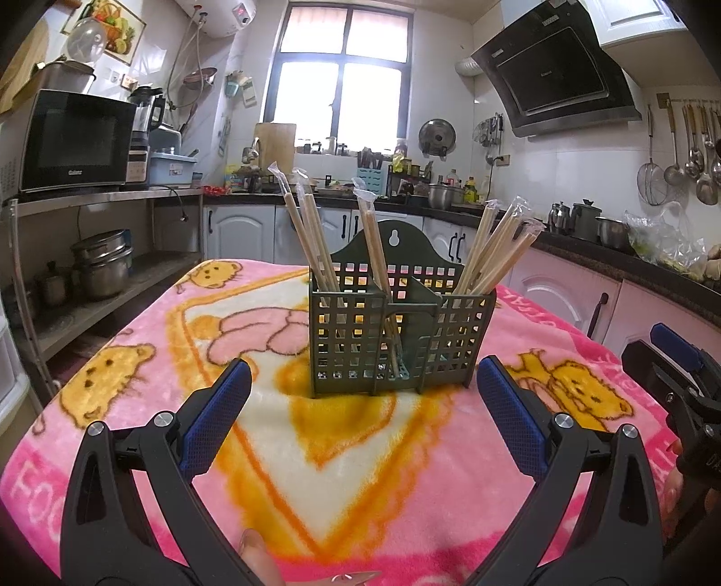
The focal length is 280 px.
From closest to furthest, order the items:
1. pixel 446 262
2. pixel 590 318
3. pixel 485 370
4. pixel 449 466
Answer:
pixel 485 370, pixel 449 466, pixel 446 262, pixel 590 318

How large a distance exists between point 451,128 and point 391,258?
2014 millimetres

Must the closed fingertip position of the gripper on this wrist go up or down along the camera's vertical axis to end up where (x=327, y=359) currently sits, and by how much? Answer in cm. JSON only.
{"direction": "down", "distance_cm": 2.9}

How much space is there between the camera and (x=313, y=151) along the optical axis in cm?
185.7

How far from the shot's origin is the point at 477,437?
0.203m

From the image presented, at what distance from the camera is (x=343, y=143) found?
1.915m

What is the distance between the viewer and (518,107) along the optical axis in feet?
3.705

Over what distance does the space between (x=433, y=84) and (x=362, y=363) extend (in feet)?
7.695

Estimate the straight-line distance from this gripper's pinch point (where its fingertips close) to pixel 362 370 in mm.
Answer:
125

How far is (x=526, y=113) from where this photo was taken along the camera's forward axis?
109.7cm

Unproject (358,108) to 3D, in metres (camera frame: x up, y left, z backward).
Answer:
(1.406, 0.015, -1.857)

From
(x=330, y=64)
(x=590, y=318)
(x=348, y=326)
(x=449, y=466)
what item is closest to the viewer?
(x=449, y=466)

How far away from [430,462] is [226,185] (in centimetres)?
203.2

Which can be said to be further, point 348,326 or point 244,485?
point 348,326

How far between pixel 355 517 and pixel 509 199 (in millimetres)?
1778

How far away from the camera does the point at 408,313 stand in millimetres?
255

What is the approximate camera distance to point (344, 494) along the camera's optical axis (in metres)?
0.149

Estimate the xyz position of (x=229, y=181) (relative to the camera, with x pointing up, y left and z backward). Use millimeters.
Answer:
(749, 924, -1707)

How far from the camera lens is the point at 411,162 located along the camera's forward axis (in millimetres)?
1846

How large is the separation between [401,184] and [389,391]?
1809mm

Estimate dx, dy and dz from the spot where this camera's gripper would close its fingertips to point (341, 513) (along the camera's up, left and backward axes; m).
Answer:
(-0.109, 0.012, -0.003)

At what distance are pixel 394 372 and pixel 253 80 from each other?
7.485ft

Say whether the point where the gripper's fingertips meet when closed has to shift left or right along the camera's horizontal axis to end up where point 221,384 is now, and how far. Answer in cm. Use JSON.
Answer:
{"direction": "left", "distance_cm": 5.0}

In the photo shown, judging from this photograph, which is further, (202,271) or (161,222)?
(161,222)

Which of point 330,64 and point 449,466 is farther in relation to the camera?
point 330,64

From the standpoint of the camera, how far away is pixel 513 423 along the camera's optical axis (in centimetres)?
7.4

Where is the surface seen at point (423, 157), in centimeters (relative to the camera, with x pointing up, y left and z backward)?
(97.9, -48.0, -190.4)
